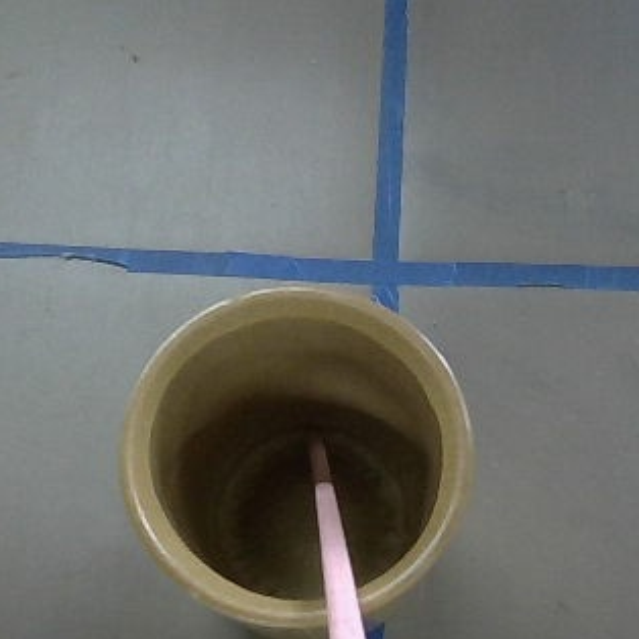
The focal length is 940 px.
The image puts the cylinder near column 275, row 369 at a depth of 256mm.
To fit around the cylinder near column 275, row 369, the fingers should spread 81mm.
